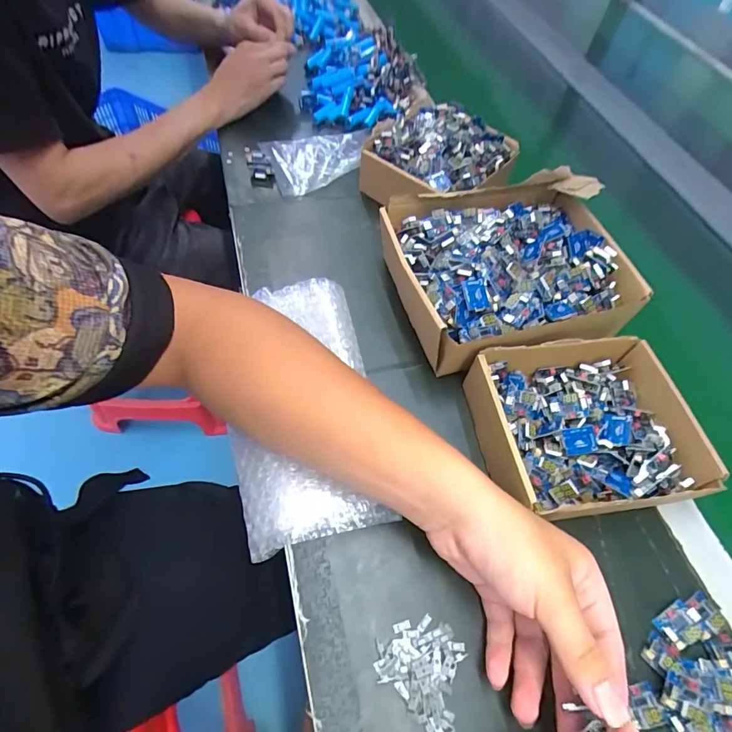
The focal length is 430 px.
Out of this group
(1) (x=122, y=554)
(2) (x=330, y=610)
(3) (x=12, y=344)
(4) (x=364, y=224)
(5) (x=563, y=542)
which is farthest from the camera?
(4) (x=364, y=224)

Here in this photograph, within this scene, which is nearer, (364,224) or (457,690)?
(457,690)

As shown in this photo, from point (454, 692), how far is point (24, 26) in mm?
824

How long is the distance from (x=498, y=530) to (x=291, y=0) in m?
1.234

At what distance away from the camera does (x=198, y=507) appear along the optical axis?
50.6 centimetres

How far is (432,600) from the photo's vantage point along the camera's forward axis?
31.1 centimetres

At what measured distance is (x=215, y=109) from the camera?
606 mm

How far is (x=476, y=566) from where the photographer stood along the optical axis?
0.260m

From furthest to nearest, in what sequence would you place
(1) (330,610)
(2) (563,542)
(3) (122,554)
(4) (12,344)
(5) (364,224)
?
(5) (364,224), (3) (122,554), (1) (330,610), (2) (563,542), (4) (12,344)

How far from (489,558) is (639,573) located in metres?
0.170

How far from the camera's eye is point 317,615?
30.2 cm

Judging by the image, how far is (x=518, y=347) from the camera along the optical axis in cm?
38.0

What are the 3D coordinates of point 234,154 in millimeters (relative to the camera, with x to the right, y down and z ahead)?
(-184, -294, 599)

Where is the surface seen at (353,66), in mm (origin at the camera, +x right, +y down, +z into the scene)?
(-20, -469, 674)

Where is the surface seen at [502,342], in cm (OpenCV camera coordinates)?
(11.8, -2.0, 37.3)

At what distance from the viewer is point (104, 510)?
460 millimetres

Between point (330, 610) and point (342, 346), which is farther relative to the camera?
point (342, 346)

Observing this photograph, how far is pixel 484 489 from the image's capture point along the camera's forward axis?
272 mm

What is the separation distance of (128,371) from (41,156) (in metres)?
0.420

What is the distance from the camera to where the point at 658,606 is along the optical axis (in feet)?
1.059

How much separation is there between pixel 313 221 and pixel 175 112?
0.294 meters

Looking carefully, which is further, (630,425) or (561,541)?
(630,425)

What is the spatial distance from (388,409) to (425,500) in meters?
0.068
